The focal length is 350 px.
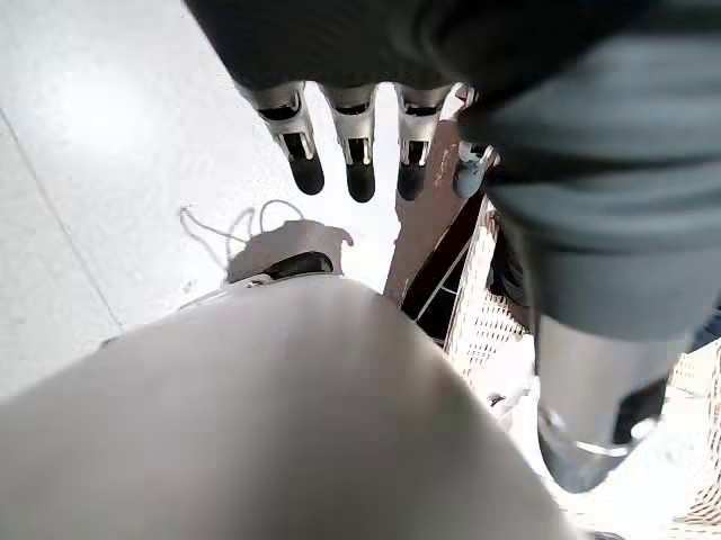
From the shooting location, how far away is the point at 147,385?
6.99 inches

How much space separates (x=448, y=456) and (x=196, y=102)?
586 mm

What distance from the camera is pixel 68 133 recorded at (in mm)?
501

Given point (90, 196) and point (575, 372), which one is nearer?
point (575, 372)

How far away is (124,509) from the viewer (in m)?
0.111

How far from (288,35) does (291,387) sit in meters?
0.134

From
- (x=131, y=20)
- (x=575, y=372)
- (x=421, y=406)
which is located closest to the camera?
(x=575, y=372)

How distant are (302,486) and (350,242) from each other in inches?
19.54

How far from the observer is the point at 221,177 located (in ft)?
1.768

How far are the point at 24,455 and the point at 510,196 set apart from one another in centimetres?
20.8

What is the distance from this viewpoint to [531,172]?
0.220 ft

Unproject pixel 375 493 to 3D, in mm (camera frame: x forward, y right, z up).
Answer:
(111, 2, -64)

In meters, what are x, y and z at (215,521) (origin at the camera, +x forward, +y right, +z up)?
(0.105, -0.045, -0.068)

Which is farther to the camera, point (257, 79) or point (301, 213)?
point (301, 213)

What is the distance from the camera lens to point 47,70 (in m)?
0.483

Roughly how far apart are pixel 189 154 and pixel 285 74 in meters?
0.541

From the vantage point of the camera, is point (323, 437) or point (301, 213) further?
point (301, 213)

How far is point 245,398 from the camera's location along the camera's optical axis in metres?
0.155

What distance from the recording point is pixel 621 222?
0.200ft

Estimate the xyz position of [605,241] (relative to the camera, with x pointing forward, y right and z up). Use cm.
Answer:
(6.4, 4.3, 0.9)

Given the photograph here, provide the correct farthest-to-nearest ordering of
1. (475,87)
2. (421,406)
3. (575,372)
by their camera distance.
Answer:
(421,406) → (575,372) → (475,87)

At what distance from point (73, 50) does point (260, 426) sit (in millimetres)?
638

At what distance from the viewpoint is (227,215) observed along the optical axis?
0.547 metres
